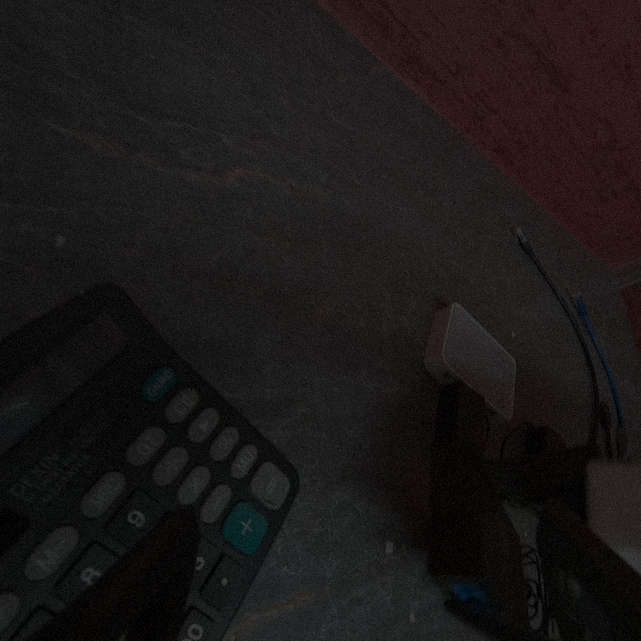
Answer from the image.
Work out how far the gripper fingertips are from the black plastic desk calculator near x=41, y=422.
about 13.0 cm
